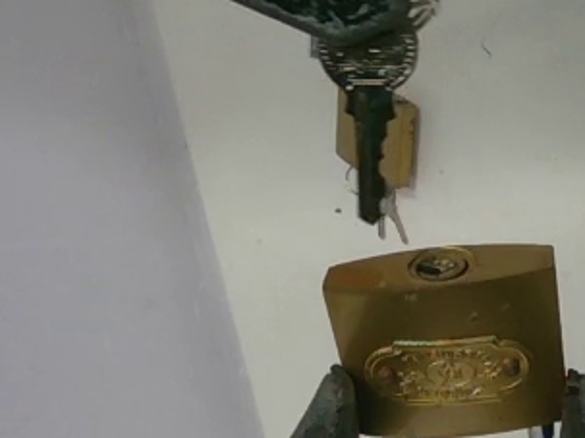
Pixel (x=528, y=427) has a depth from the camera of 5 inches.
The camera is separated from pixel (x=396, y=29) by 5 inches.
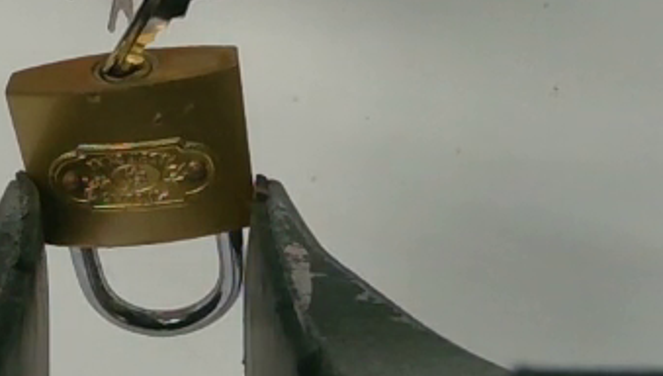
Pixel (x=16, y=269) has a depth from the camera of 4 inches.
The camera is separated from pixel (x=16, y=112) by 5 inches.
